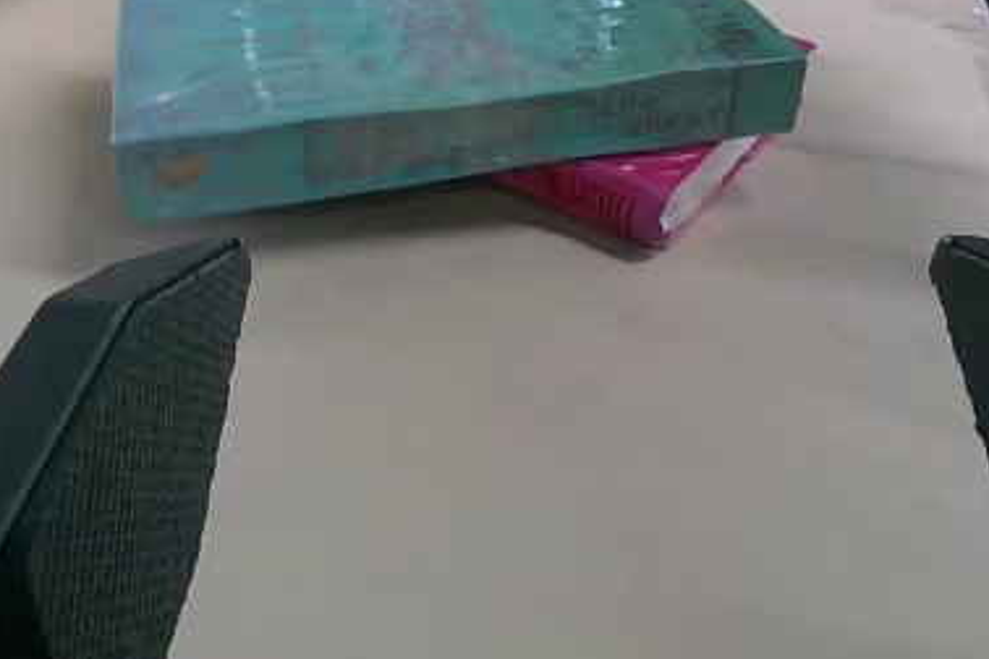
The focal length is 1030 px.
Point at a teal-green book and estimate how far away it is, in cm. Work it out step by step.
Location: (315, 66)
Edge pixels: (116, 90), (752, 5)
Size in pixels = √((752 − 116)² + (90 − 5)²) = 642 px
Actual size ≈ 23.6 cm
Distance = focal length × actual size ÷ size in pixels = 1030 × 23.6 ÷ 642 = 37.9 cm
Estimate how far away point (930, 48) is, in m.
0.527
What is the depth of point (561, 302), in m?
0.334
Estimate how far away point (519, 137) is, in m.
0.352
